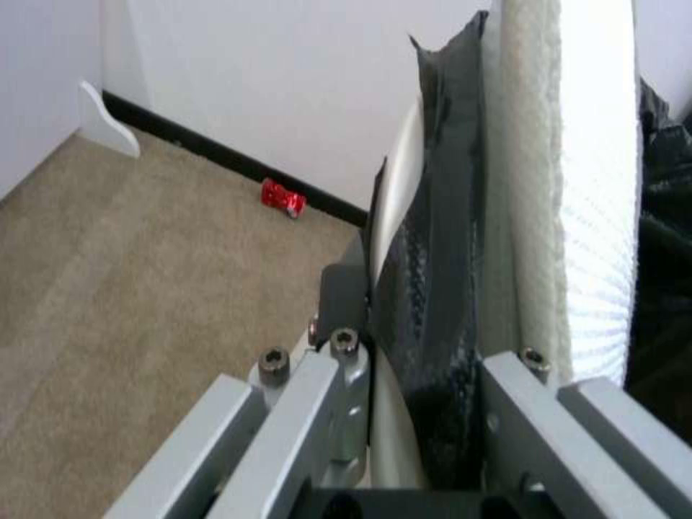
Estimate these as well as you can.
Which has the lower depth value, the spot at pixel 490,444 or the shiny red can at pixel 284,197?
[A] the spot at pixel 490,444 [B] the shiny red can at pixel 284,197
[A]
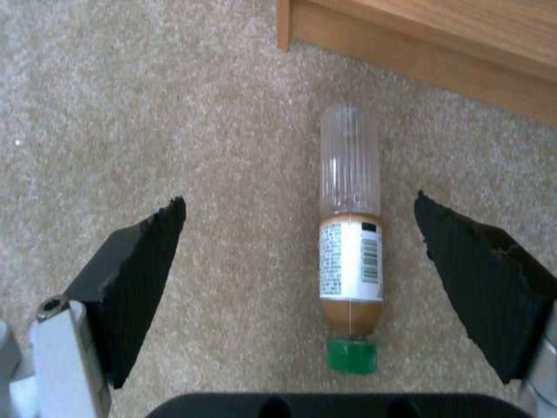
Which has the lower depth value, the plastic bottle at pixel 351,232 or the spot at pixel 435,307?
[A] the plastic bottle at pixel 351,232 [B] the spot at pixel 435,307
[A]
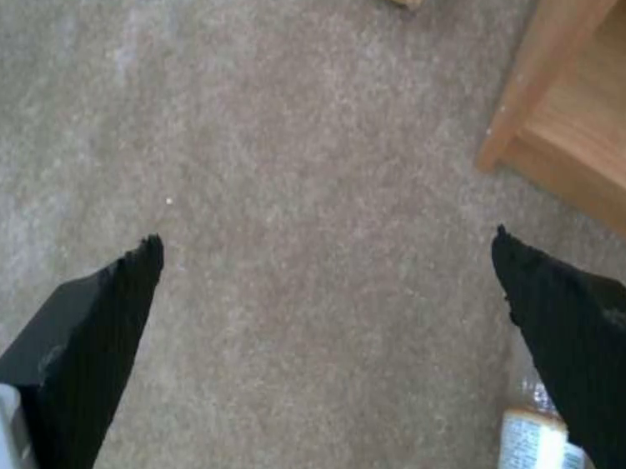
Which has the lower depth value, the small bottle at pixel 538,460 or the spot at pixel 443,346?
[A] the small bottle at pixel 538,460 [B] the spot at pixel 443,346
[A]
